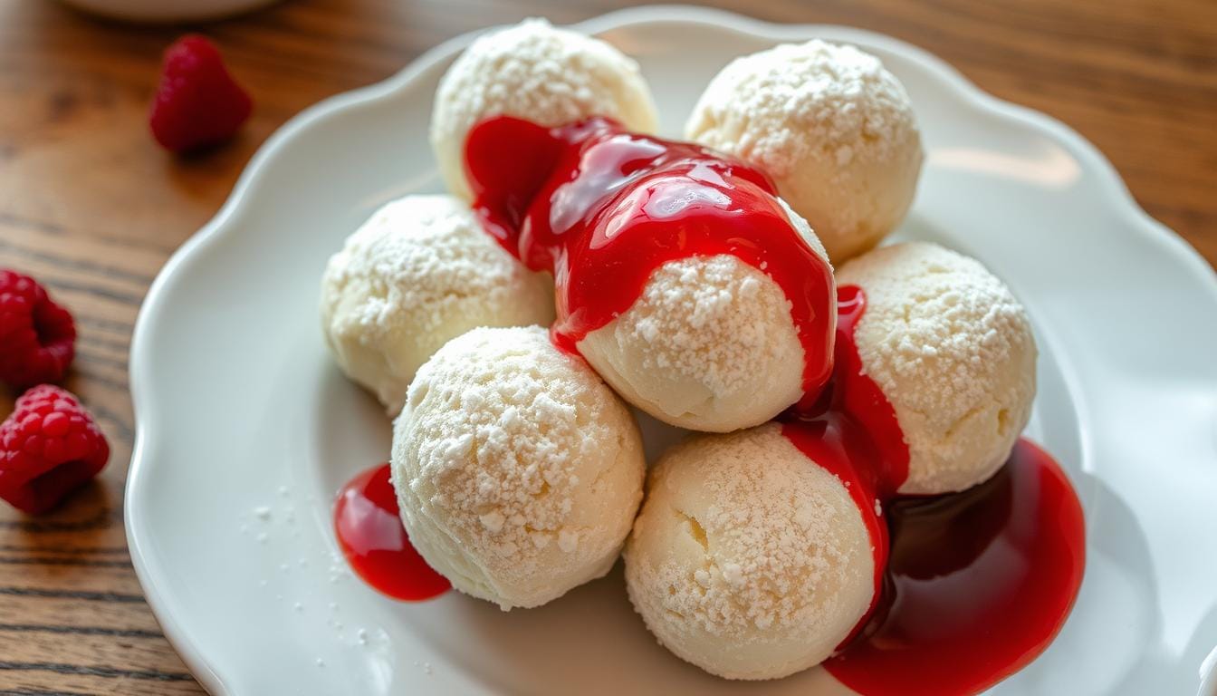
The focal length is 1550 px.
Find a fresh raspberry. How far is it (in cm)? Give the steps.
Pixel: (196, 98)
Edges: (196, 34), (196, 149)
Span in pixels = 149 - 34 = 115 px
True span ≈ 2.4 cm
Distance from the camera = focal length * true span / span in pixels = 1550 * 2.4 / 115 = 32.3 cm
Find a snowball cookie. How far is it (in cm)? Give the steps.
Pixel: (516, 468)
Edges: (474, 329), (552, 597)
Span in pixels = sqrt((552 - 474)^2 + (597 - 329)^2) = 279 px
True span ≈ 4.2 cm
Distance from the camera = focal length * true span / span in pixels = 1550 * 4.2 / 279 = 23.3 cm
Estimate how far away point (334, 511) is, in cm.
26.0
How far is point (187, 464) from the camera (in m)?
0.259
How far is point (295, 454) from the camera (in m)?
0.265
